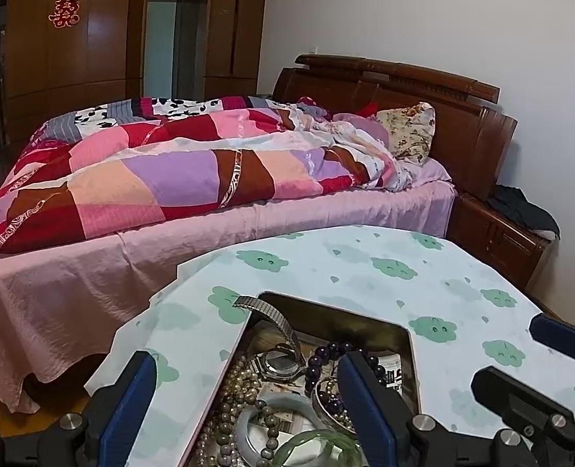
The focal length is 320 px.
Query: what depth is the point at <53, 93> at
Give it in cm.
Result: 219 cm
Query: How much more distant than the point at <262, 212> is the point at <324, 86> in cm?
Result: 141 cm
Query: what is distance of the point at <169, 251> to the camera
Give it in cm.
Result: 75 cm
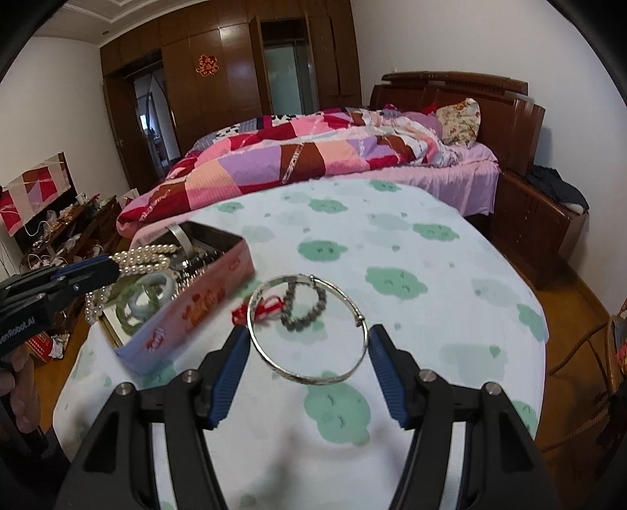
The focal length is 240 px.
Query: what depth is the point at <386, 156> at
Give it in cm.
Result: 97 cm
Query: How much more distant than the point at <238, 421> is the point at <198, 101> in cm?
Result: 220 cm
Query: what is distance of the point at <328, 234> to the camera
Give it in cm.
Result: 34 cm
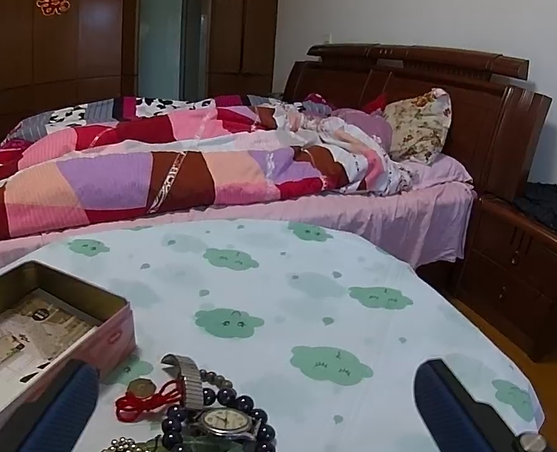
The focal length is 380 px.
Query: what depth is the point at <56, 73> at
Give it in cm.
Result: 265 cm
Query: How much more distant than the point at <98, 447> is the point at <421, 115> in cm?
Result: 140 cm
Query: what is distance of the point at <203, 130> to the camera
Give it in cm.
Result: 130 cm
